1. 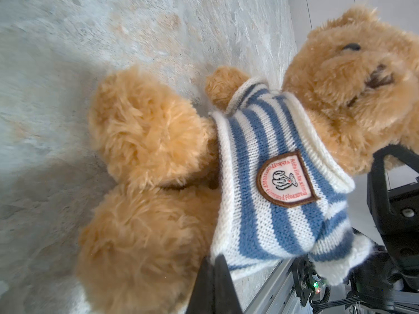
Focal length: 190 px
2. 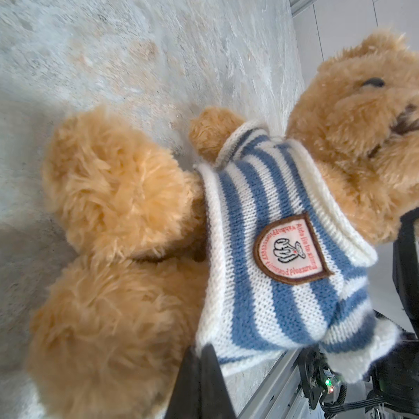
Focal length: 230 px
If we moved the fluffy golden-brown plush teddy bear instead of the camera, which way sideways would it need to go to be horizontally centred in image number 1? left
